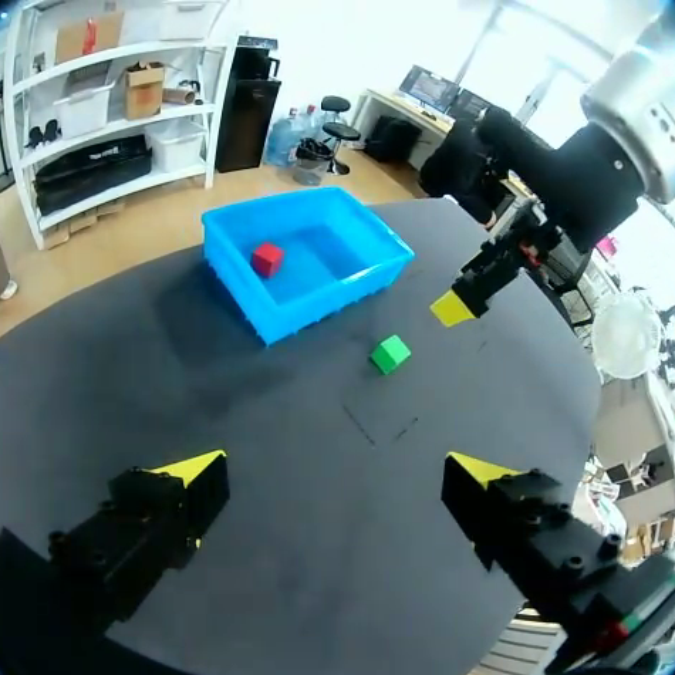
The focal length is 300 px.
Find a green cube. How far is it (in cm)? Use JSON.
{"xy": [390, 354], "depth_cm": 33.1}
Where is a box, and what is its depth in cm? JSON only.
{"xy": [307, 263], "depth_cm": 39.9}
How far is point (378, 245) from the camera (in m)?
0.407
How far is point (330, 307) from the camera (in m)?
0.346
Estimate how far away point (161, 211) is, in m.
1.308
